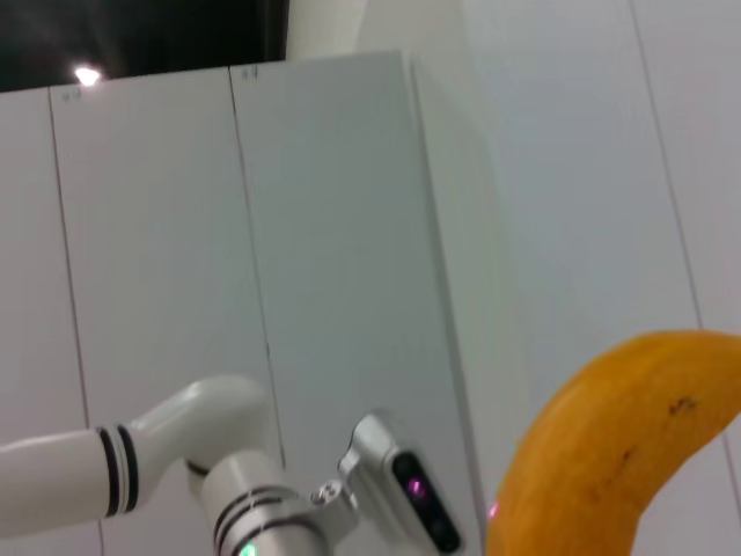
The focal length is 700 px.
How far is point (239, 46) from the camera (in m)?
3.884
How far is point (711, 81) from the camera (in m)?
0.495
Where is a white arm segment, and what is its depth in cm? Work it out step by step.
Location: (86, 475)
Edges: (119, 425), (144, 501)
Size in the image = sqrt((144 - 119)^2 + (501 - 425)^2) = 80 px
Physical size ≈ 5.2 cm
Depth = focal length * physical size / size in the image = 700 * 5.2 / 80 = 45.5 cm
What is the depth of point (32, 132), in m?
1.435
